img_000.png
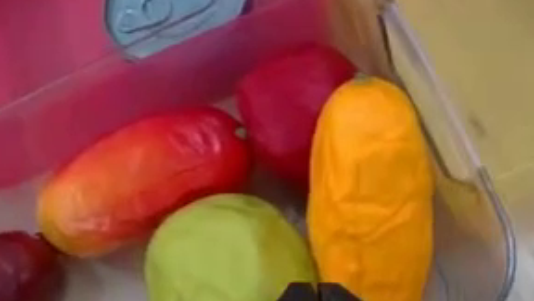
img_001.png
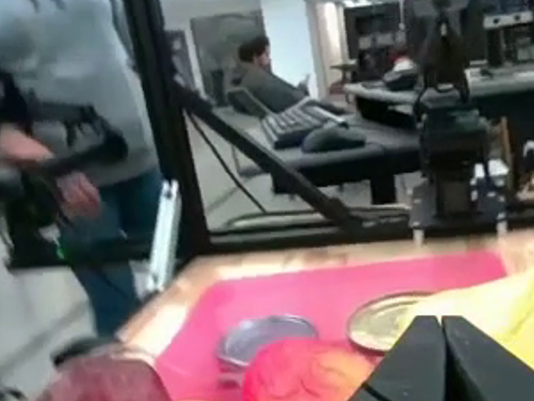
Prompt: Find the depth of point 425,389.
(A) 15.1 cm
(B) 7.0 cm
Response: (B) 7.0 cm

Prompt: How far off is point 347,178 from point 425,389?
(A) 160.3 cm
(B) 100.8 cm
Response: (B) 100.8 cm

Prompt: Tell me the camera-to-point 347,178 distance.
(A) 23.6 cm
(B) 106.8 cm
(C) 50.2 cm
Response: (B) 106.8 cm

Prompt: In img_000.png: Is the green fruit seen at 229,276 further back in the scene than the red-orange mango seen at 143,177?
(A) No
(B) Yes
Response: (A) No

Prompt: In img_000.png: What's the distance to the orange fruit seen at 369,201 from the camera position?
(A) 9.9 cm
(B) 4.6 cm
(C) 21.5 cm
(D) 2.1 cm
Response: (C) 21.5 cm

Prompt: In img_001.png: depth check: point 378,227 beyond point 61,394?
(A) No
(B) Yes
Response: (B) Yes

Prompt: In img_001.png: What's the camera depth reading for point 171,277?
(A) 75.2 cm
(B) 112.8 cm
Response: (A) 75.2 cm

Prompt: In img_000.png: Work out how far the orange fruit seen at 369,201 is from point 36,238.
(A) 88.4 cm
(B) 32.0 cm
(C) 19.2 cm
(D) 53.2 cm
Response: (C) 19.2 cm

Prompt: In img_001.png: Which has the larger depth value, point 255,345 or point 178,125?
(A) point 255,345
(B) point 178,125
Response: (B) point 178,125

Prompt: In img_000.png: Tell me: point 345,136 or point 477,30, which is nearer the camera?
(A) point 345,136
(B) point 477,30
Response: (A) point 345,136

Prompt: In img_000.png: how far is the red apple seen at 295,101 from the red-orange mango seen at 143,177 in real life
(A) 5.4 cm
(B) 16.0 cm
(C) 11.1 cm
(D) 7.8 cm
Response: (D) 7.8 cm

